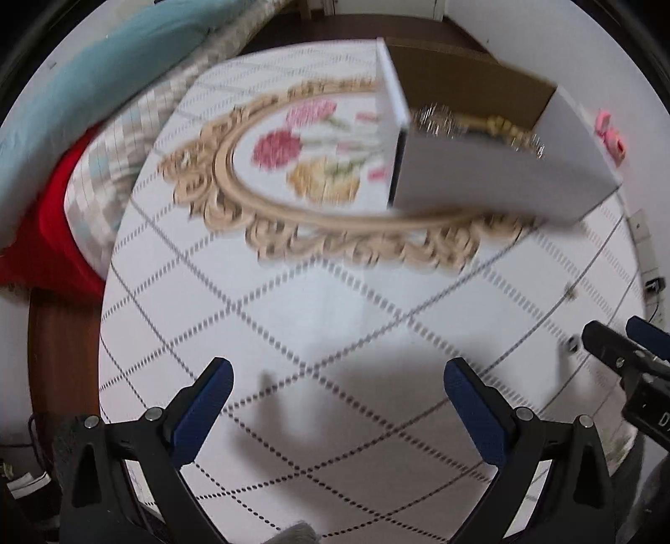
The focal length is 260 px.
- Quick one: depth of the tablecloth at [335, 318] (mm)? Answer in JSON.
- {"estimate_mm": 147}
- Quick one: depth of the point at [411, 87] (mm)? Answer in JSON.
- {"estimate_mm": 165}
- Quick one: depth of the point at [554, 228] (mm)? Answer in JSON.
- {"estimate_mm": 150}
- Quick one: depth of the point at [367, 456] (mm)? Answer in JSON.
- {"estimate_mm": 125}
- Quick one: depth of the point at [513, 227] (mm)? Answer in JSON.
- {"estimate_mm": 153}
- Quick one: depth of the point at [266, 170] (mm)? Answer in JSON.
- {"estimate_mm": 179}
